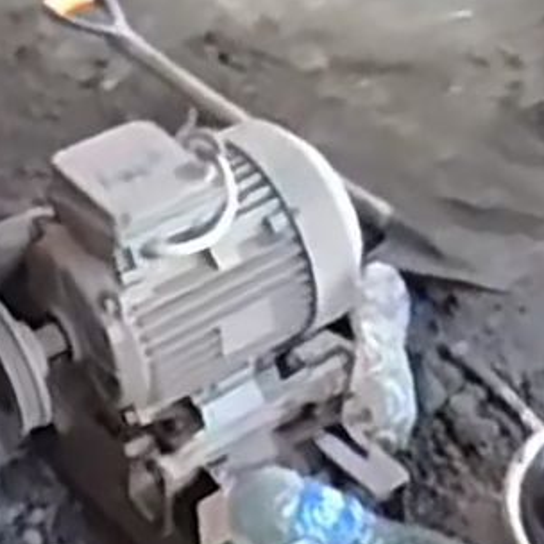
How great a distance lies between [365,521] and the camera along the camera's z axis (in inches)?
53.64

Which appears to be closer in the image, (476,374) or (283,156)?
(283,156)

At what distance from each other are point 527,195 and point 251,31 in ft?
1.677

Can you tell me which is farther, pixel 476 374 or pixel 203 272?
pixel 476 374

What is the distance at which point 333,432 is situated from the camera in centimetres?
143.3

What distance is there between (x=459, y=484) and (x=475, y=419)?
0.104m

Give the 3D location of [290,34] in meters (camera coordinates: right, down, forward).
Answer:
(0.031, -0.390, 2.205)

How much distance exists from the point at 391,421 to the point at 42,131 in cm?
71.2

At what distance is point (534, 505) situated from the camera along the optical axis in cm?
131.9

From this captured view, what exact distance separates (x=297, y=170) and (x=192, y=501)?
330 mm

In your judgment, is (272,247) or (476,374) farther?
(476,374)

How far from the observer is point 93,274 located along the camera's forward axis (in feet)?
3.986

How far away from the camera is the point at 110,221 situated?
1.176m

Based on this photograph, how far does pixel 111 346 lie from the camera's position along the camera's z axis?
4.028ft

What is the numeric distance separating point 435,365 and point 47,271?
588 mm

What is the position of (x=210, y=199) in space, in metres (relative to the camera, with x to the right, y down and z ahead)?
(-0.053, -0.063, 1.175)

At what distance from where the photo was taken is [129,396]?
126.0cm

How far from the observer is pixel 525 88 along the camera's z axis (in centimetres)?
201.1

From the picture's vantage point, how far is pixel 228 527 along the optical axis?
1327 millimetres

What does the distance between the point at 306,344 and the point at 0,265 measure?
43.7cm

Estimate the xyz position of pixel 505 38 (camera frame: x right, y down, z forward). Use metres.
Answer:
(0.404, -0.403, 2.299)
